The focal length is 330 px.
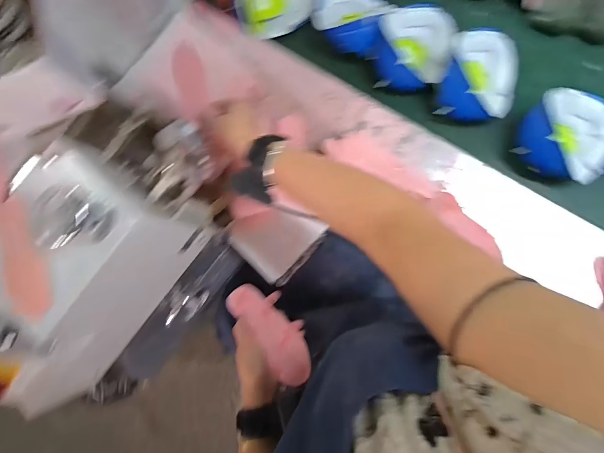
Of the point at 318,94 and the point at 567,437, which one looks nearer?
the point at 567,437

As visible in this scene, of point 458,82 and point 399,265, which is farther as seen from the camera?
point 458,82

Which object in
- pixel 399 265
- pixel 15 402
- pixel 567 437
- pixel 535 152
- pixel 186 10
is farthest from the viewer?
pixel 186 10

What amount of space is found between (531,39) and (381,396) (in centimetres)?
72.5

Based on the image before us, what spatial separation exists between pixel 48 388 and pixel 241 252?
0.371 meters

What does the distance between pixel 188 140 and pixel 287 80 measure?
0.307 metres

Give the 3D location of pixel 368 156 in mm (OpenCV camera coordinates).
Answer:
(123, -130, 606)

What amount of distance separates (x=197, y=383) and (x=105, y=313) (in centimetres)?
98.2

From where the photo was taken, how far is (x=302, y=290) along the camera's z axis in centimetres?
68.9

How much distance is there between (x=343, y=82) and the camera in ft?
2.267

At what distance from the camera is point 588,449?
0.501 ft

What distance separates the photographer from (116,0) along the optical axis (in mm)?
593

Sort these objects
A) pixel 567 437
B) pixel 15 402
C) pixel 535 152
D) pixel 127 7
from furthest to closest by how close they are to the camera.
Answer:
pixel 127 7
pixel 535 152
pixel 15 402
pixel 567 437

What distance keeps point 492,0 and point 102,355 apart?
980mm

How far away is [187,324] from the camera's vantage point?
684 mm

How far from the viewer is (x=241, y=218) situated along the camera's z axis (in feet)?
2.050

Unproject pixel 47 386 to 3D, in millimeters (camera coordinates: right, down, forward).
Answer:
(-402, 253, 519)

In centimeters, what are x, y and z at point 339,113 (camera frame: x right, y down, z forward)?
(7.7, -23.0, 66.5)

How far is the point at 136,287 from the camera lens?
22.90 inches

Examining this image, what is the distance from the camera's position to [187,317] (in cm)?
66.9

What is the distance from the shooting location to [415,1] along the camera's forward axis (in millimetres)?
685

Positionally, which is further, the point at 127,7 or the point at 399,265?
the point at 127,7

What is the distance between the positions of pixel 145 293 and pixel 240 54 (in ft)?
1.679
